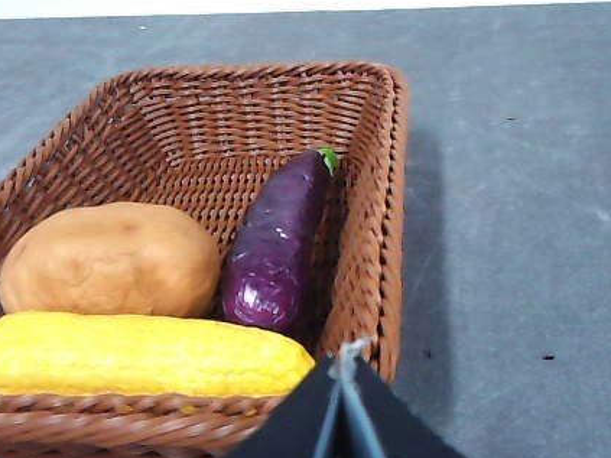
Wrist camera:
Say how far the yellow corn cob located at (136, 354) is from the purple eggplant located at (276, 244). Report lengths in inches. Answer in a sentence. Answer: Between the yellow corn cob located at (136, 354) and the purple eggplant located at (276, 244), the distance is 2.9 in.
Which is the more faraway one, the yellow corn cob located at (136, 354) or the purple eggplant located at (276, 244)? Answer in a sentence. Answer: Between the purple eggplant located at (276, 244) and the yellow corn cob located at (136, 354), the one that lies farther from the camera is the purple eggplant.
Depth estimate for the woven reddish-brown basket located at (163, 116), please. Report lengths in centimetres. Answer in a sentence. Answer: Seen from the camera, the woven reddish-brown basket located at (163, 116) lies at a depth of 42.7 cm.
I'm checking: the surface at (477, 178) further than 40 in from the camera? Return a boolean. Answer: False
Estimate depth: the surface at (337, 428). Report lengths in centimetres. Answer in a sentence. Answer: The distance between the lens and the surface at (337, 428) is 10.7 cm.
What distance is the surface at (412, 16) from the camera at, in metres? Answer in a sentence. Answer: The distance from the camera to the surface at (412, 16) is 0.675 m.
